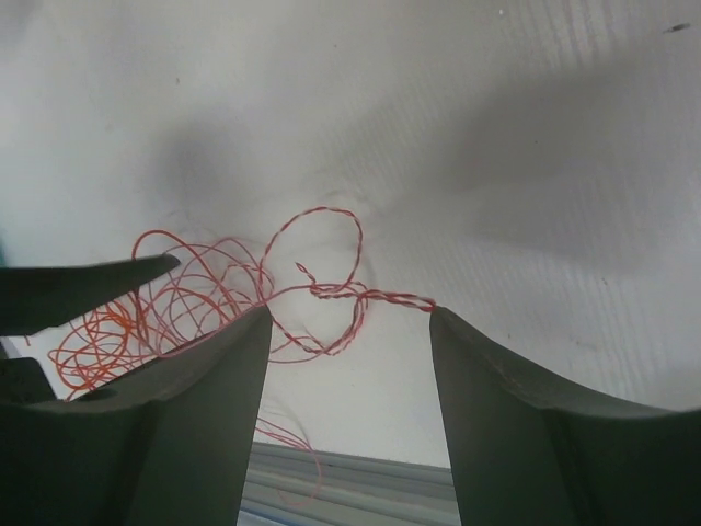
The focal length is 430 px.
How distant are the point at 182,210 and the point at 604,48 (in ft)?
0.797

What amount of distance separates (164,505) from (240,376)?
0.040 meters

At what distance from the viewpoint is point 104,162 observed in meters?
0.304

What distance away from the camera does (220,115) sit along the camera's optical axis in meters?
0.226

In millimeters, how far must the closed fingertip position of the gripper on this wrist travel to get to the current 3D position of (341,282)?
83

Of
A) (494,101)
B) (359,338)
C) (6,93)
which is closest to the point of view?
(494,101)

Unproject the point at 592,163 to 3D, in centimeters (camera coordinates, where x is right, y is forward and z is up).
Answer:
(8.2, 14.6, 3.4)

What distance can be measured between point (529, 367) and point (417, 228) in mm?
109

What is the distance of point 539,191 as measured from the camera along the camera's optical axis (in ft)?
0.520

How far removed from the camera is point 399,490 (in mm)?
291

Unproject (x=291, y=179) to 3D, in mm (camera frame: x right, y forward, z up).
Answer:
(-31, 218, 43)

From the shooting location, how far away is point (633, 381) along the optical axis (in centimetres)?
17.2

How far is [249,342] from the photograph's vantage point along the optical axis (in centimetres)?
11.7

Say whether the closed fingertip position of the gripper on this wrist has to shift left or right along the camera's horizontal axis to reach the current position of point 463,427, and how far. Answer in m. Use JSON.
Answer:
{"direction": "right", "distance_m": 0.029}

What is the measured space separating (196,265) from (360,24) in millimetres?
196

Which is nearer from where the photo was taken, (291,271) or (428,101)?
(428,101)

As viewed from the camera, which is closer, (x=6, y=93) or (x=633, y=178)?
(x=633, y=178)

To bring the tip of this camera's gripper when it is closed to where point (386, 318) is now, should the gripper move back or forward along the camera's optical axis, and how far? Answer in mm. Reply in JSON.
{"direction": "forward", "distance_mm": 76}

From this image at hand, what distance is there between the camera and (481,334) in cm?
11.3

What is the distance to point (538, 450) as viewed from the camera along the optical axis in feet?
0.207

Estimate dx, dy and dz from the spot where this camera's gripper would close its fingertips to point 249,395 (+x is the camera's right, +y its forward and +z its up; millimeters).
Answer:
(-28, -31, -19)

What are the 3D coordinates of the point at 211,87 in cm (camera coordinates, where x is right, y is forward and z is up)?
(-7.3, 22.0, 9.2)

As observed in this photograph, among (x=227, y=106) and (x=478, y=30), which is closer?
(x=478, y=30)

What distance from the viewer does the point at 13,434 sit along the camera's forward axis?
4.2cm

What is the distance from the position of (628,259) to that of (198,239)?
24.1 cm

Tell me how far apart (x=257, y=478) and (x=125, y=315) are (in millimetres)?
195

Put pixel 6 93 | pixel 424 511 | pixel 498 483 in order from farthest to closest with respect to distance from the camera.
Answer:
pixel 6 93
pixel 424 511
pixel 498 483
